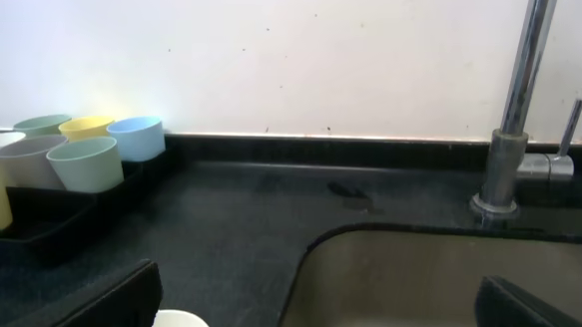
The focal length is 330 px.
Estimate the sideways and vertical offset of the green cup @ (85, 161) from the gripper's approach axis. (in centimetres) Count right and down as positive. -28.5, 9.8
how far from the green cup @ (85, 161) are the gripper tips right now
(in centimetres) 40.8
